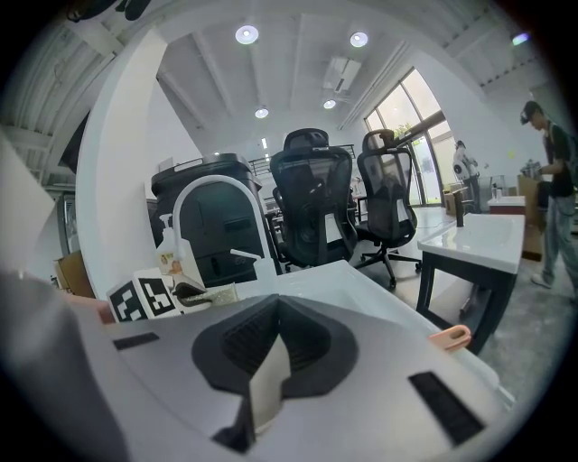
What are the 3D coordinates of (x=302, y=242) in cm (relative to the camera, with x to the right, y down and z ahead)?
(10.4, 7.0, 78.0)

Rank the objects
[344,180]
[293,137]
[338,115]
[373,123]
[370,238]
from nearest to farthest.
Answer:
[293,137] < [344,180] < [370,238] < [373,123] < [338,115]

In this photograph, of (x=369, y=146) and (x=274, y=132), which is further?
(x=274, y=132)

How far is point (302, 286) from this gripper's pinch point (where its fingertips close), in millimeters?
302

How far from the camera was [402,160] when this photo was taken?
75.4cm

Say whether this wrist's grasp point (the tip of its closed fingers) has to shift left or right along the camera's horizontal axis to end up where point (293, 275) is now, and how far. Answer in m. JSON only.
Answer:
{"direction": "right", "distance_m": 0.036}

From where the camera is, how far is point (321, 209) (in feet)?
2.356

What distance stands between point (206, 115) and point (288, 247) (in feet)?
19.763

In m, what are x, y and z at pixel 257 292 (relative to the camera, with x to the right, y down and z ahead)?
(-0.081, 0.194, 0.397)

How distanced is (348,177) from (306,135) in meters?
0.346

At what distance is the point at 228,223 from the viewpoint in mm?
572

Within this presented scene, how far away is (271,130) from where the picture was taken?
4.638 meters

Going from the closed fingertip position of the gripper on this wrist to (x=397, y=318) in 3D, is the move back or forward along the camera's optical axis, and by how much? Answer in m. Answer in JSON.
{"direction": "forward", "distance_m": 0.061}

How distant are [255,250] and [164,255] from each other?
36.1 centimetres

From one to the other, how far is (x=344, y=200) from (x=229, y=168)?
2.161 feet

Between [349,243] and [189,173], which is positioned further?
[349,243]

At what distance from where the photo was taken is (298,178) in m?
0.683

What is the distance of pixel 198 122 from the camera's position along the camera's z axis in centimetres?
390.9

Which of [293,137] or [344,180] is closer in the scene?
[293,137]

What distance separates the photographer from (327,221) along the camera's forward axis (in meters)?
0.729

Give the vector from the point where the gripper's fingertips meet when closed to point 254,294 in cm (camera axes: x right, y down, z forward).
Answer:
(-8.4, 14.5, 28.6)

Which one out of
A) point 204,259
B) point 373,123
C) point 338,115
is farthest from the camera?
point 338,115

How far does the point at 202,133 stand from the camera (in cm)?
414.4

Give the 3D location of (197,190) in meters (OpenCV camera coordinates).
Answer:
(-0.381, -0.174, 0.532)

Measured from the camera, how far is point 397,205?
0.805 m

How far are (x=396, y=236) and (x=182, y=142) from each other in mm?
3346

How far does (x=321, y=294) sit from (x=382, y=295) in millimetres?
151
